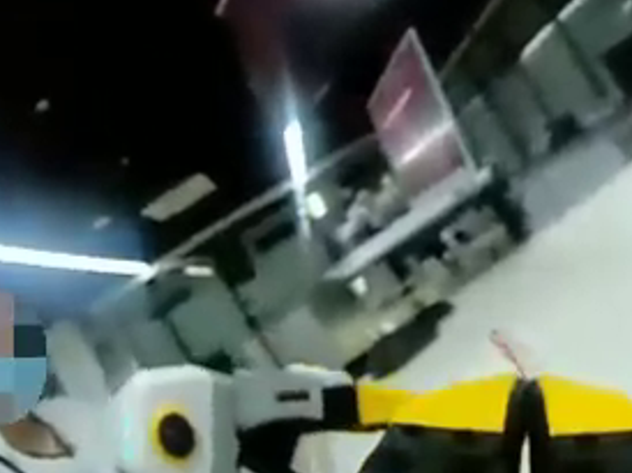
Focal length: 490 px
point 457,372 or point 441,204 in front: Point 457,372
point 522,70 z-depth: 4.39 m
measured depth of point 462,56: 5.07 m
point 434,453 z-depth: 0.08 m
distance point 457,372 to point 434,453: 0.38 m
deeper of point 628,134 and point 374,155: Point 374,155
point 441,204–point 628,134 distance: 2.05 m
